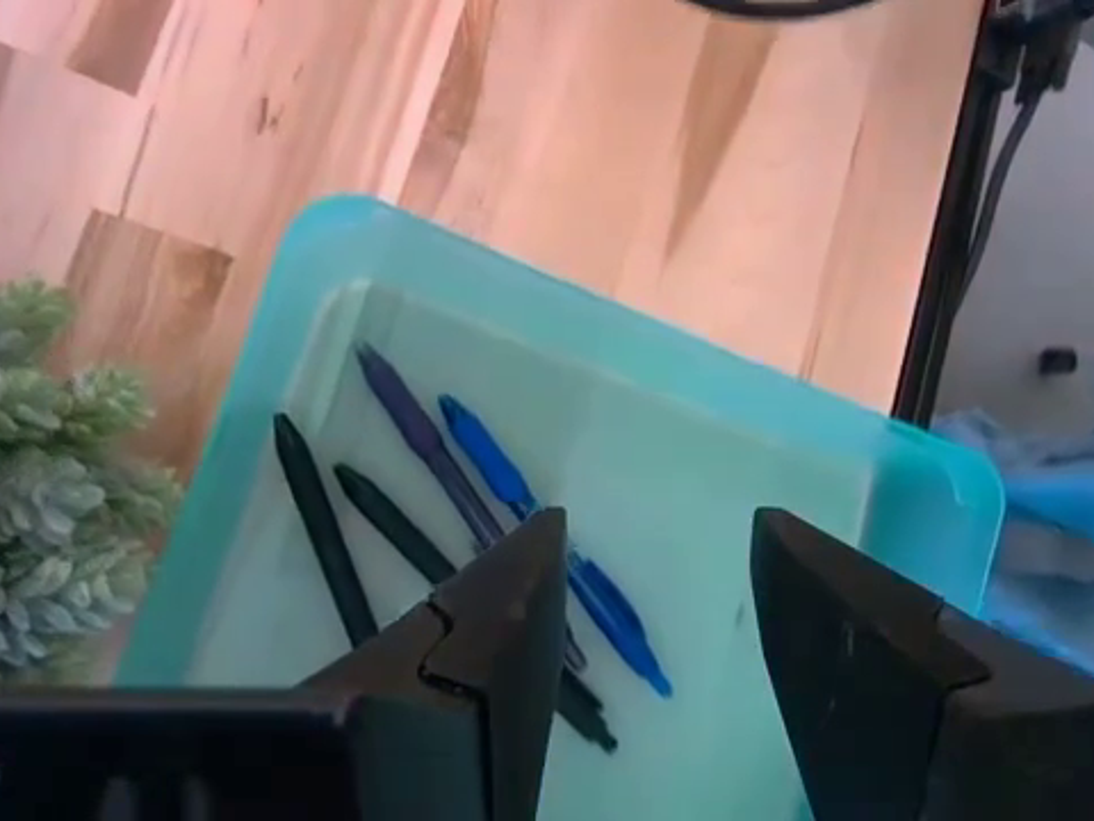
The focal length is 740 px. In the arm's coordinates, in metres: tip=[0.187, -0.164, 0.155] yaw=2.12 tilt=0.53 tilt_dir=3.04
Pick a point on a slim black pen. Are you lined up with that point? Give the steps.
Slim black pen: at (297, 464)
Going straight down, the gripper lands at: (480, 498)
Gap right in the picture: about -0.063 m
Gap up in the picture: about 0.013 m
Picture right, in the arm's axes = (cos(yaw), sin(yaw)) = (cos(2.12), sin(2.12)) = (-0.522, 0.853)
Picture up, in the arm's axes = (-sin(yaw), cos(yaw)) = (-0.853, -0.522)
Move = gap right * picture right + gap up * picture up = -0.063 * (-0.522, 0.853) + 0.013 * (-0.853, -0.522) = (0.022, -0.061) m
New position = tip + move = (0.187, -0.164) + (0.022, -0.061) = (0.209, -0.225) m
Length of the move = sqrt(0.022^2 + (-0.061)^2) = 0.065 m
Lined up (within 0.02 m)? 0.065 >= 0.02, so no
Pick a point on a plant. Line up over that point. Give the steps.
Plant: at (19, 514)
Going straight down, the gripper lands at: (480, 498)
Gap right in the picture: about -0.106 m
Gap up in the picture: about 0.003 m
Picture right, in the arm's axes = (cos(yaw), sin(yaw)) = (cos(2.12), sin(2.12)) = (-0.522, 0.853)
Picture up, in the arm's axes = (-sin(yaw), cos(yaw)) = (-0.853, -0.522)
Move = gap right * picture right + gap up * picture up = -0.106 * (-0.522, 0.853) + 0.003 * (-0.853, -0.522) = (0.053, -0.092) m
New position = tip + move = (0.187, -0.164) + (0.053, -0.092) = (0.240, -0.256) m
Length of the move = sqrt(0.053^2 + (-0.092)^2) = 0.106 m
Lined up already (within 0.02 m)? 0.106 >= 0.02, so no
